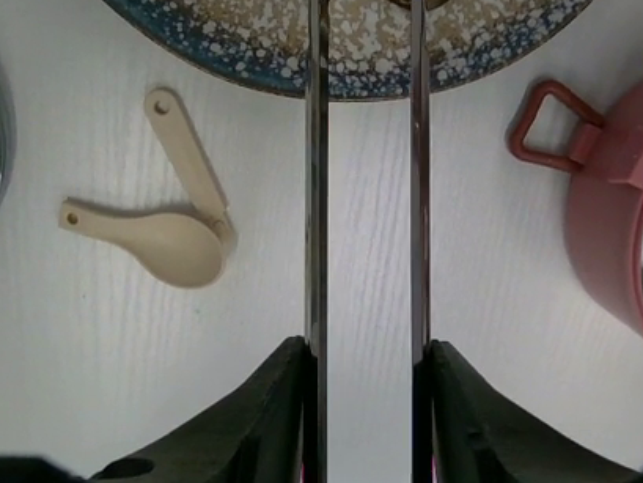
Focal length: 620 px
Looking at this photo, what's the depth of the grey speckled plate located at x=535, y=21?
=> 10.1 in
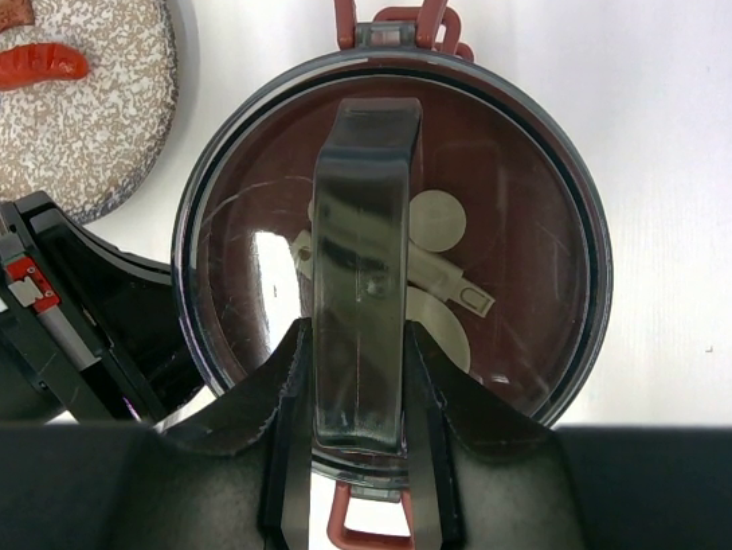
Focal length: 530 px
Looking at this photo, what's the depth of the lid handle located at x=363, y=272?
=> 5.0 in
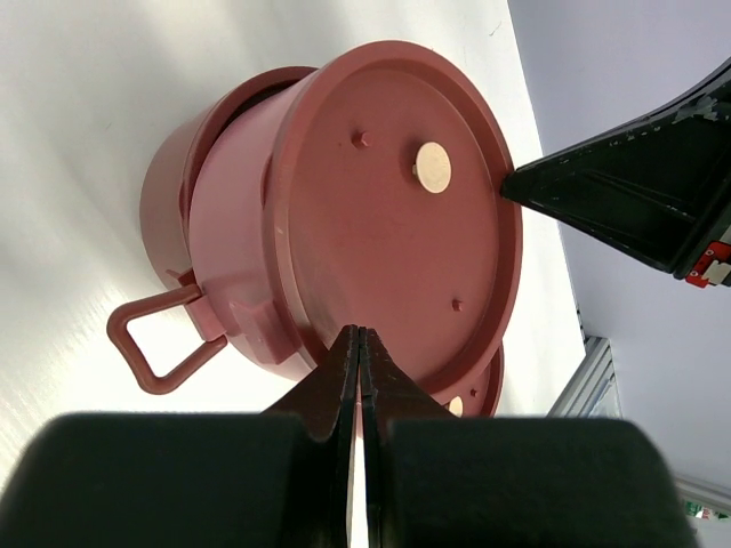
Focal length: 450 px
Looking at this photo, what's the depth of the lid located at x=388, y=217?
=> 6.9 in
